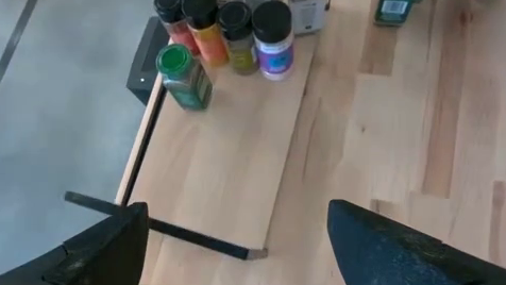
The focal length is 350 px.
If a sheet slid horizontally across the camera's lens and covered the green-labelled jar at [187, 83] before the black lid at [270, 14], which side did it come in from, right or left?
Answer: left
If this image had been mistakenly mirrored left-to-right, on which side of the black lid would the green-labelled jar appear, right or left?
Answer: right
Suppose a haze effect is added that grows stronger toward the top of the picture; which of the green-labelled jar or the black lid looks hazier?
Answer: the black lid
